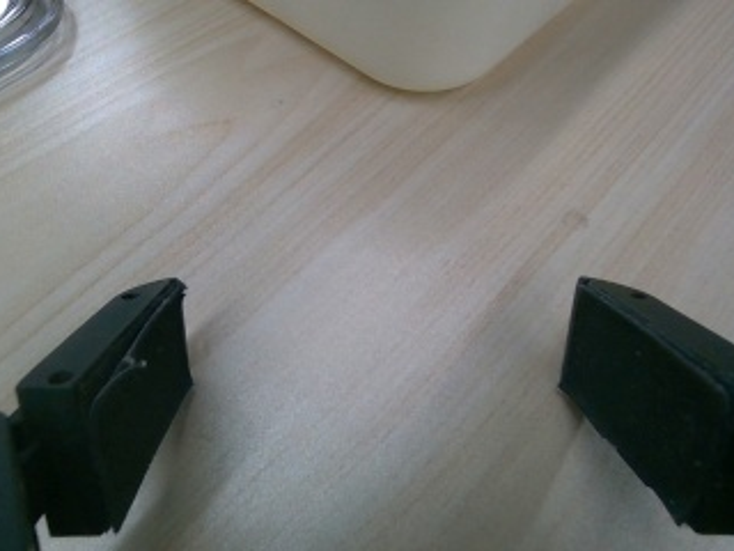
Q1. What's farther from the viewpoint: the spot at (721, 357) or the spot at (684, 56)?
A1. The spot at (684, 56)

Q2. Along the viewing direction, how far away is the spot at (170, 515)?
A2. About 8.6 cm

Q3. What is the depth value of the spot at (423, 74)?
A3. About 13.4 cm

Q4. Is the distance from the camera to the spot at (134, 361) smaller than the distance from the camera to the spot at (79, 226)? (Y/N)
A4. Y

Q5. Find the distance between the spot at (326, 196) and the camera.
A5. About 12.4 cm

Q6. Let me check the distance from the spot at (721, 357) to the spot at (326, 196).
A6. About 8.5 cm

